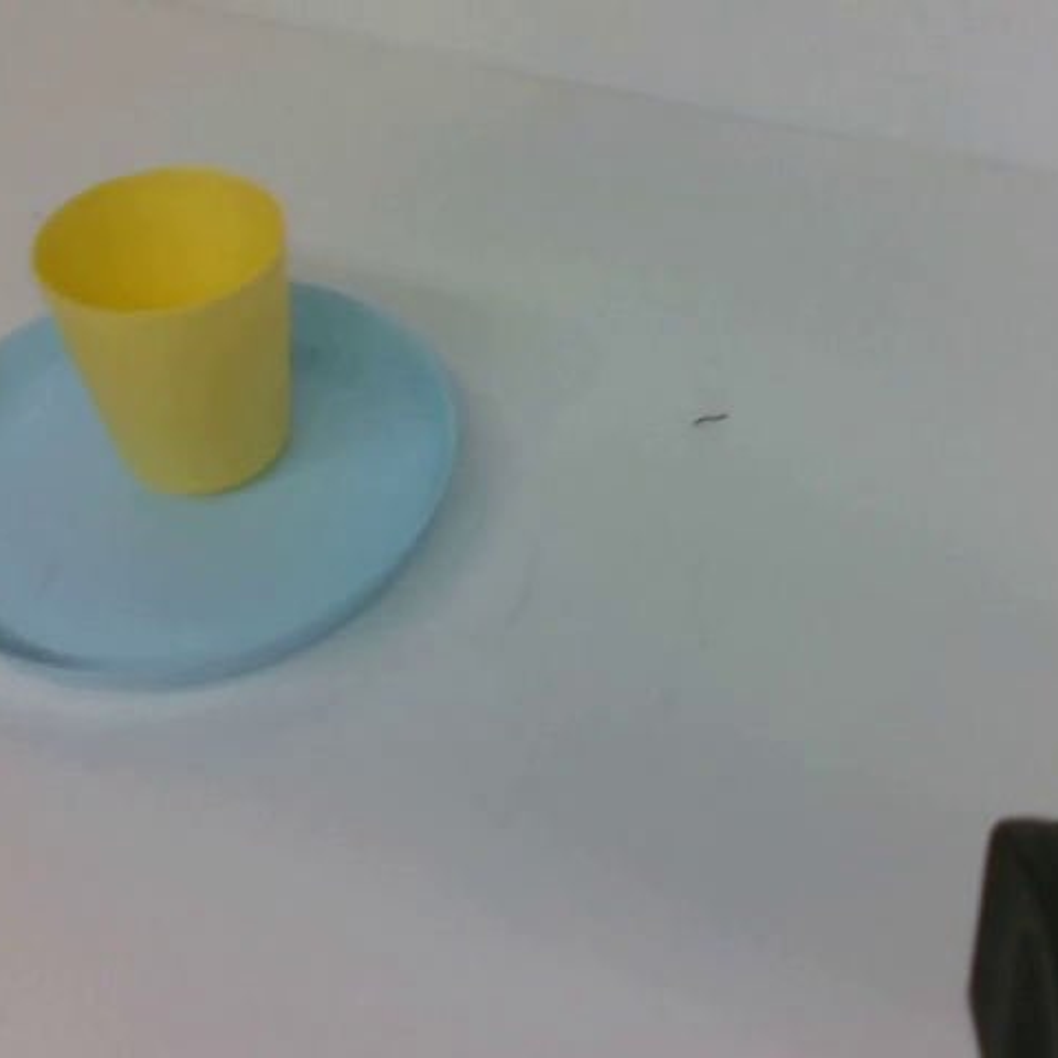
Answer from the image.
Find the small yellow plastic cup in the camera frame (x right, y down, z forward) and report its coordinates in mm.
[-125, -91, 439]

